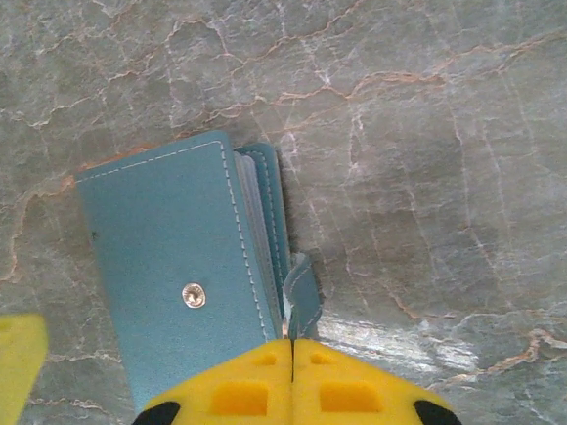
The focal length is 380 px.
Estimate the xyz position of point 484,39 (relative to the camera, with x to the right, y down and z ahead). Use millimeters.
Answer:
(61, -53, 114)

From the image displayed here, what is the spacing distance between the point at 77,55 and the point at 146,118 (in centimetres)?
4.4

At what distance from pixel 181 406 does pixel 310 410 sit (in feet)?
0.070

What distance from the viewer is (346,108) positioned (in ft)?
0.427

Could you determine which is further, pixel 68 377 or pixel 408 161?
pixel 68 377

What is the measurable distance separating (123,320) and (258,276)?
6.0 cm

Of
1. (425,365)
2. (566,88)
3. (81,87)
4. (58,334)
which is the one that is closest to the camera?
(566,88)

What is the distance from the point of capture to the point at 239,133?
144 millimetres

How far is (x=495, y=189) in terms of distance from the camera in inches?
4.63

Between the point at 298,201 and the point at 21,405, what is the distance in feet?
0.340

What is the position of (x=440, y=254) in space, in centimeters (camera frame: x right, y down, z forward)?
(5.2, 1.4, 12.5)

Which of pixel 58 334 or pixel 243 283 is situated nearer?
pixel 243 283

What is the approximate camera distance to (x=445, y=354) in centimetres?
12.8

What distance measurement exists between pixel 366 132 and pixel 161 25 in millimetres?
91

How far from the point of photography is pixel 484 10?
113 mm

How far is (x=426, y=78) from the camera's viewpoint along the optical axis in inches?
4.75

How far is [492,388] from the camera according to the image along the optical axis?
0.124 meters

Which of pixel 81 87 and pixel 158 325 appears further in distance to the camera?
pixel 81 87

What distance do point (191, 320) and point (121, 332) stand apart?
0.033 meters

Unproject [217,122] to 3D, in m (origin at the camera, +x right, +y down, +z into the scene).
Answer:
(-0.025, -0.034, 0.146)

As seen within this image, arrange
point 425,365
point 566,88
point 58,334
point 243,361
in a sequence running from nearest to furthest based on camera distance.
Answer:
point 243,361 < point 566,88 < point 425,365 < point 58,334

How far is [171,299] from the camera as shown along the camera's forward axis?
13.5 centimetres

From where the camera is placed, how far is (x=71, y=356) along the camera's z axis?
18.6 centimetres
